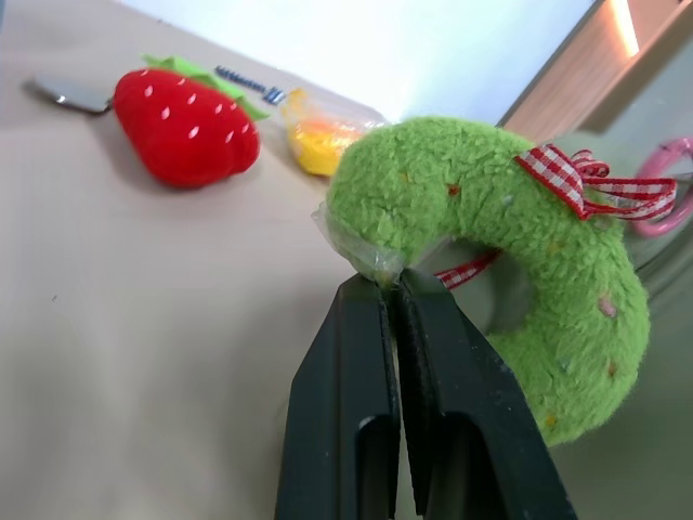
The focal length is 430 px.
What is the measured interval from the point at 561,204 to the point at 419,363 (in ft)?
0.188

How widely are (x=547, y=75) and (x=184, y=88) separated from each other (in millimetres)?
1123

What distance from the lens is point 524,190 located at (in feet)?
0.327

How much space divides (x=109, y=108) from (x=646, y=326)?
1.040 ft

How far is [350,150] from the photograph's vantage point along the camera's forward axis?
0.104 m

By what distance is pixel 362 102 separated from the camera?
0.836 meters

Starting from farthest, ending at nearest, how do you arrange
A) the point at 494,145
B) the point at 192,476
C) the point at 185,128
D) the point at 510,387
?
1. the point at 185,128
2. the point at 192,476
3. the point at 494,145
4. the point at 510,387

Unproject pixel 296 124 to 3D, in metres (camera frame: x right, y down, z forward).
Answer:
(-0.045, -0.120, 0.378)

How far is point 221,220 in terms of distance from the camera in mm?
262

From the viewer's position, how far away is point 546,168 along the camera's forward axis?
0.321 feet

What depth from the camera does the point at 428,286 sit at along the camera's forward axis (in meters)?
0.089

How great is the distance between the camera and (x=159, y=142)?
0.750 ft

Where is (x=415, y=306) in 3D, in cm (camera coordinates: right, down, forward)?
(1.2, 0.8, 7.9)

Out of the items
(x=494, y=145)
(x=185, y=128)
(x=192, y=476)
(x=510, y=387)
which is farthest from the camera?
(x=185, y=128)

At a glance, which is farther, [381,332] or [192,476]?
[192,476]

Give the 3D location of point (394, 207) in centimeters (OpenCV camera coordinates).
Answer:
(1.1, -1.2, 9.7)

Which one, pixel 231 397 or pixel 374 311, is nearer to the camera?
pixel 374 311

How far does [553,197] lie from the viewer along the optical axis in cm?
9.9

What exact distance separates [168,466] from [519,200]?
13.1cm

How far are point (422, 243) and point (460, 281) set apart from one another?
0.021 metres

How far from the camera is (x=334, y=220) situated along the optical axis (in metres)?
0.101

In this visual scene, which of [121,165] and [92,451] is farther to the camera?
[121,165]

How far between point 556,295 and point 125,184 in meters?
0.225
